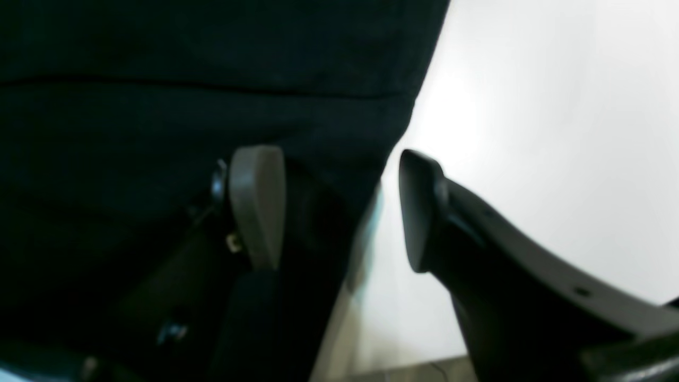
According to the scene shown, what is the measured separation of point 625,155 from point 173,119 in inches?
8.28

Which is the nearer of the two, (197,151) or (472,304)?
(472,304)

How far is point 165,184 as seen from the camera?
0.355 feet

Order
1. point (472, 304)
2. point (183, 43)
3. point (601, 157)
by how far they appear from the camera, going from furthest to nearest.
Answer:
point (601, 157)
point (183, 43)
point (472, 304)

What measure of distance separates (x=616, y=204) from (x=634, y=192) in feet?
0.04

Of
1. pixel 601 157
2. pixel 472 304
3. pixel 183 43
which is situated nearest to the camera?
pixel 472 304

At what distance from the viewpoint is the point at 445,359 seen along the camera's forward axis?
0.434 feet

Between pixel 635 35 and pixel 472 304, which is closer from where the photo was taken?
pixel 472 304

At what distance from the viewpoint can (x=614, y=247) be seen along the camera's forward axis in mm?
145

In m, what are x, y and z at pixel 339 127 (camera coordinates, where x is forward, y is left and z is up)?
(0.114, 0.000, 0.025)

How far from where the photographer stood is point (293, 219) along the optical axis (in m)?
0.11

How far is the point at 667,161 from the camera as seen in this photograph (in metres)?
0.15

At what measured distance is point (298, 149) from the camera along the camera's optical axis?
113 millimetres

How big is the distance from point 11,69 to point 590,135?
0.784 feet

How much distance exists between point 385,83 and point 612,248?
5.62 inches

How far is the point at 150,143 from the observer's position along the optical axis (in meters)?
0.11

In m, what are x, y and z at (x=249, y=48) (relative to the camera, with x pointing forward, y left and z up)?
(0.109, 0.034, 0.054)

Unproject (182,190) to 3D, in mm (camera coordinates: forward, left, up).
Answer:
(109, 59, 0)

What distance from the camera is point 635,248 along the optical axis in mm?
148

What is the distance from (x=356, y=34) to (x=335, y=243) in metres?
0.08

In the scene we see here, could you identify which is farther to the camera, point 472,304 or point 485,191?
point 485,191

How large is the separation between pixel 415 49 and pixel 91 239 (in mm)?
148

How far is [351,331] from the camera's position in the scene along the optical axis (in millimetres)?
126
